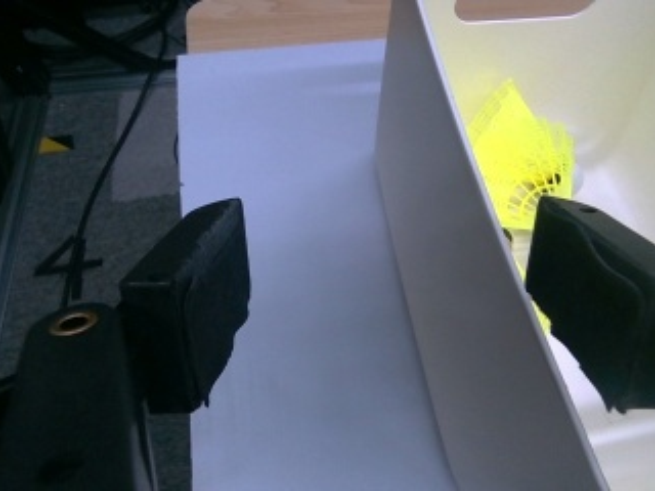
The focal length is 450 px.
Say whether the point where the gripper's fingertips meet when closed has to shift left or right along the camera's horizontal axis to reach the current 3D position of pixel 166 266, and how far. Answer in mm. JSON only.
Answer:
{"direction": "left", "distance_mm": 40}

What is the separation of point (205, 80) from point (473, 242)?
28.0 centimetres

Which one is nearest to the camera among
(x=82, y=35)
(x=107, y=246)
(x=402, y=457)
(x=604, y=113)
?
(x=402, y=457)

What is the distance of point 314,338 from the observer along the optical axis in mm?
251

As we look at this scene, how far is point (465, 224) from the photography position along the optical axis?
13.8 cm

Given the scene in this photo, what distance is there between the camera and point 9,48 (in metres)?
1.115

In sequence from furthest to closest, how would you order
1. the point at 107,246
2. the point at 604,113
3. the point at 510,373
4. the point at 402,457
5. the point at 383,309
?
the point at 107,246 > the point at 604,113 > the point at 383,309 > the point at 402,457 > the point at 510,373

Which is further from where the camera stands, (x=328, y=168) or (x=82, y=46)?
(x=82, y=46)

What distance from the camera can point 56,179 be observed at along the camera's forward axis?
1094 millimetres

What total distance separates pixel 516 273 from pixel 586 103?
26.3 centimetres

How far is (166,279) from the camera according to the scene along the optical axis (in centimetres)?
7.4

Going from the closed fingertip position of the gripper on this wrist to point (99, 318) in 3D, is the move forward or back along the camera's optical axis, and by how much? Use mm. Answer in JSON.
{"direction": "back", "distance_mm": 33}

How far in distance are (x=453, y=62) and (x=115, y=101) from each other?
1.169 meters

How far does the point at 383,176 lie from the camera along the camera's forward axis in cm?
27.0

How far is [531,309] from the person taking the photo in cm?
9.0

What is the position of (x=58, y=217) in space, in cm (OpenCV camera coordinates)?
(-60.6, -6.2, 104.4)

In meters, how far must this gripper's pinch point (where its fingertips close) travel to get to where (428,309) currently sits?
0.108

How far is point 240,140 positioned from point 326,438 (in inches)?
8.04

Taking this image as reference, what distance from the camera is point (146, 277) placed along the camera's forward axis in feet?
0.246

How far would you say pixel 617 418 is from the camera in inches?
8.92

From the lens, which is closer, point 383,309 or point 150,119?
point 383,309

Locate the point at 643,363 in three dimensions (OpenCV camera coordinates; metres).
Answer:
(0.054, 0.020, 0.071)

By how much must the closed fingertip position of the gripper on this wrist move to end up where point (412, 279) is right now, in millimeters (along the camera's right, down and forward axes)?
(32, 22, 122)

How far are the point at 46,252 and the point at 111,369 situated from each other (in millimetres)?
1101

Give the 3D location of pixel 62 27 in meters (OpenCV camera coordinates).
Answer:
(-0.633, -0.523, 1.106)

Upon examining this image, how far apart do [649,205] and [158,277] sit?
30.8 cm
